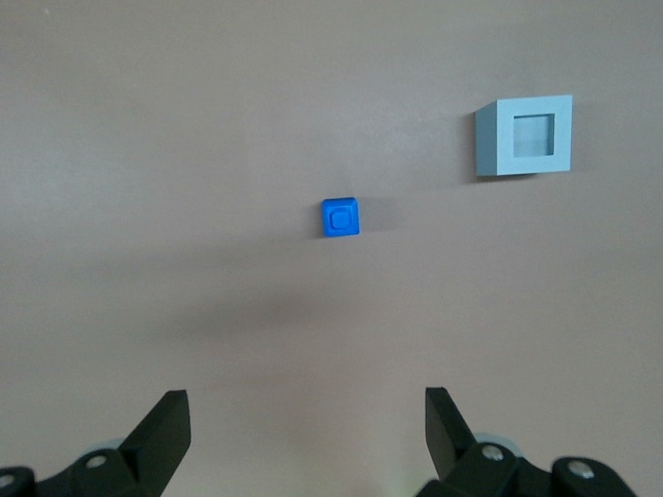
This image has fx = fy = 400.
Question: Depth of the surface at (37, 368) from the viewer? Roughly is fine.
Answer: About 62 centimeters.

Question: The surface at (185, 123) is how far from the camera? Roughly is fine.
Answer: About 56 centimeters.

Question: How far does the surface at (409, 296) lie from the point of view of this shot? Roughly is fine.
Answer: About 60 centimeters.

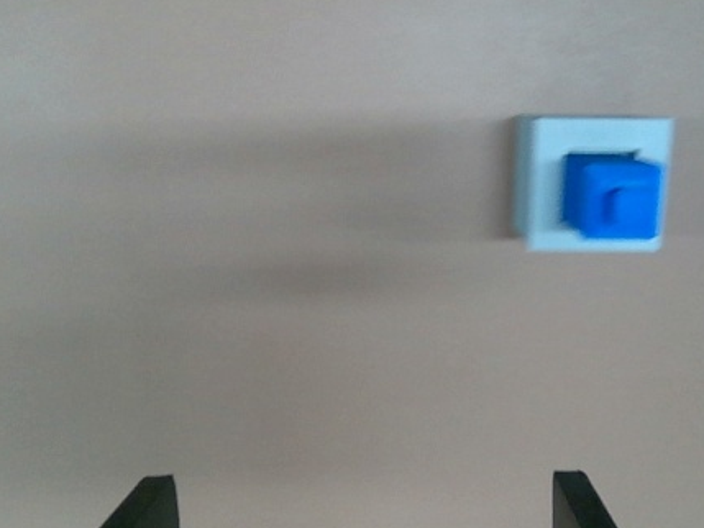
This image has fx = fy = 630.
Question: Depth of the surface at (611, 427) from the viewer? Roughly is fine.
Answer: About 54 centimeters.

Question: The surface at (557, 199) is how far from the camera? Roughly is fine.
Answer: About 42 centimeters.

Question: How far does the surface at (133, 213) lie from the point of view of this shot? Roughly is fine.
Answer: About 54 centimeters.

